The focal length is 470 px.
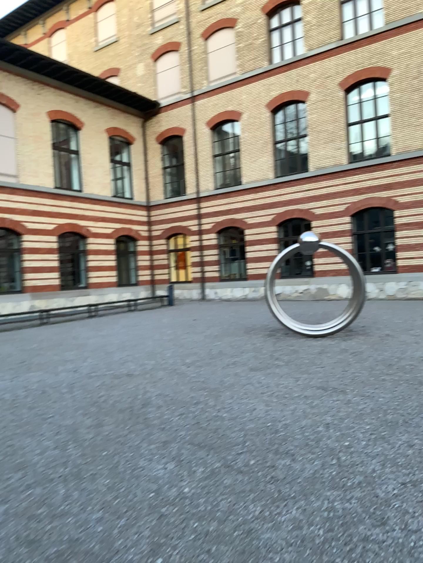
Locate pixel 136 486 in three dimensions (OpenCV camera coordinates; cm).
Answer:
(-52, 150, 333)

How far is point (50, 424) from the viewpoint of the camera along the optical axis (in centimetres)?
475

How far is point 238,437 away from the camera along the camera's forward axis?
4164 millimetres

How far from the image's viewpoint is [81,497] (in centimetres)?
321

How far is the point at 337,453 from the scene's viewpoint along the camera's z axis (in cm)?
369

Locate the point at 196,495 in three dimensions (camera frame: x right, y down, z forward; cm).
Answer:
(-10, 148, 317)

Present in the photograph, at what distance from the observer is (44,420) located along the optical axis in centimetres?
489

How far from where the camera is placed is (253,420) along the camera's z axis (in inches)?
181

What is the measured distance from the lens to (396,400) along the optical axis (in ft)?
15.6

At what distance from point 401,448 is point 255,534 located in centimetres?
158

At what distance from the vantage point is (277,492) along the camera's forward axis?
124 inches

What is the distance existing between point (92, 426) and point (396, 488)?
9.30 ft

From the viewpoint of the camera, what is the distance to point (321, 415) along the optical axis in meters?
4.57

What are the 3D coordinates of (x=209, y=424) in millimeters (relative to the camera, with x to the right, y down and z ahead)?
(-12, 1441, 4535)
